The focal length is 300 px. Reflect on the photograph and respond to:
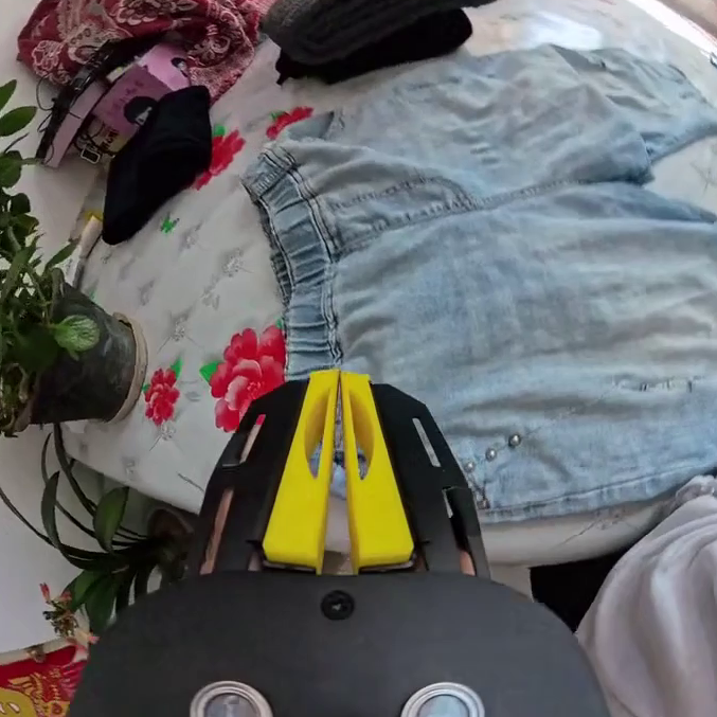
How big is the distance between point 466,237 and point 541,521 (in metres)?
0.252

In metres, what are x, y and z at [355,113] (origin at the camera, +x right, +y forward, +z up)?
(0.000, 0.337, 0.341)

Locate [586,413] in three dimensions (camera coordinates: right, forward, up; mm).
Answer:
(176, 189, -40)

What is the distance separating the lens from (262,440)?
0.085 m

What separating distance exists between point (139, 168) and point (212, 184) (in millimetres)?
148

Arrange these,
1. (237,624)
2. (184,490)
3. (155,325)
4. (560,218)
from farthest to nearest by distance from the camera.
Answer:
(155,325) > (184,490) > (560,218) > (237,624)

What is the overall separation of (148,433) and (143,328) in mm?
171

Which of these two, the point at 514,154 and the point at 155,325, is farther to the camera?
the point at 155,325

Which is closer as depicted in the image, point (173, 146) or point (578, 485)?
point (578, 485)

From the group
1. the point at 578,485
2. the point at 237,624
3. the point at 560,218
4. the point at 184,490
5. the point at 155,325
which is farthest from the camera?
the point at 155,325

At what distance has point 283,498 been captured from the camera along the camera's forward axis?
7.0cm

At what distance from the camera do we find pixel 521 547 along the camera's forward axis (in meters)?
0.200

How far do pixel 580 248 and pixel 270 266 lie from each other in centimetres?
32.5

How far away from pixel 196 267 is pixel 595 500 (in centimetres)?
52.7

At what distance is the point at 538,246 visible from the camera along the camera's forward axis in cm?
22.6

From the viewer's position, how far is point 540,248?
0.226 metres

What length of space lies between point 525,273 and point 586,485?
0.177 meters

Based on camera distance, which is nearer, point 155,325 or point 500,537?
point 500,537

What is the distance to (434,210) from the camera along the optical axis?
0.857 ft

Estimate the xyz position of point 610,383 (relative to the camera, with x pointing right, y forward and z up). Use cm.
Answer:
(19.6, 18.3, -1.7)

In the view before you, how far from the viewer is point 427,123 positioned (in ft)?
0.997

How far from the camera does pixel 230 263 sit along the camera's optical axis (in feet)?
1.174

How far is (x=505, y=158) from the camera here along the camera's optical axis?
26.3 centimetres
